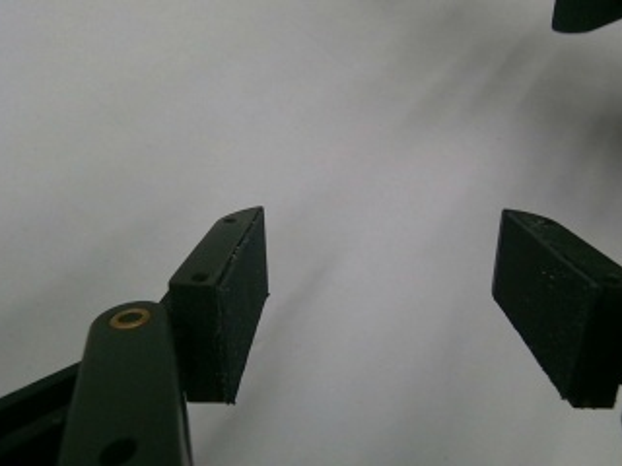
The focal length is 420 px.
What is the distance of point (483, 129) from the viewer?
0.222 meters

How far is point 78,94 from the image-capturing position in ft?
0.576

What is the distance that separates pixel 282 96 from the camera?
0.654 ft

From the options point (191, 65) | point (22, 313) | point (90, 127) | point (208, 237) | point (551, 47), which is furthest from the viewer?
point (551, 47)

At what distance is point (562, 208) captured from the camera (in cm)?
21.0

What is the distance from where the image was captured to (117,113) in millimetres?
176

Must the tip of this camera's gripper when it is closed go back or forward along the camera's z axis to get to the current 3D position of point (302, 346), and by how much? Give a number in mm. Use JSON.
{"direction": "forward", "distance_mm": 40}

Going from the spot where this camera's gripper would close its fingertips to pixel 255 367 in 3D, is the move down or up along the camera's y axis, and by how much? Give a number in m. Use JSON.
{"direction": "down", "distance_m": 0.044}

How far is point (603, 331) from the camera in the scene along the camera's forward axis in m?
0.069

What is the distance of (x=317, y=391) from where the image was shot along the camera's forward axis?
0.476 ft

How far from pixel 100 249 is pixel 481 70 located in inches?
8.73

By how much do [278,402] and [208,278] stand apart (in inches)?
3.30

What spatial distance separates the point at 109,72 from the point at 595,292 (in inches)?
7.58

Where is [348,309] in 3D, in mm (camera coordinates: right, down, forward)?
(15, 29, 161)

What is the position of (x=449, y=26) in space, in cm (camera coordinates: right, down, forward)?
(8.6, -12.8, 25.5)

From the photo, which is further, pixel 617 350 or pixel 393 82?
pixel 393 82

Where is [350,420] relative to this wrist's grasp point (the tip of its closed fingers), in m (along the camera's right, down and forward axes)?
(-0.004, 0.062, 0.032)

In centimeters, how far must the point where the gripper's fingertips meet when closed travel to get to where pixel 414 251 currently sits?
7.3

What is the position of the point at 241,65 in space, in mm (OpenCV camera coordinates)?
(-32, -80, 203)

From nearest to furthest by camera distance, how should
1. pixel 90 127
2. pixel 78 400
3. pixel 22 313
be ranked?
pixel 78 400 < pixel 22 313 < pixel 90 127

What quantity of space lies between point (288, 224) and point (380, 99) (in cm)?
8.9

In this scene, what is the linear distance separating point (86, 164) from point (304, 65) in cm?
11.1

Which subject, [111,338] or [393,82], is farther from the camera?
[393,82]

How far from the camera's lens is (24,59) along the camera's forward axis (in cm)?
17.7

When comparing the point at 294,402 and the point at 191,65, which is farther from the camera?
the point at 191,65

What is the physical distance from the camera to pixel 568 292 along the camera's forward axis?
7.4 centimetres

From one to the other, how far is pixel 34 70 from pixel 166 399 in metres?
0.175
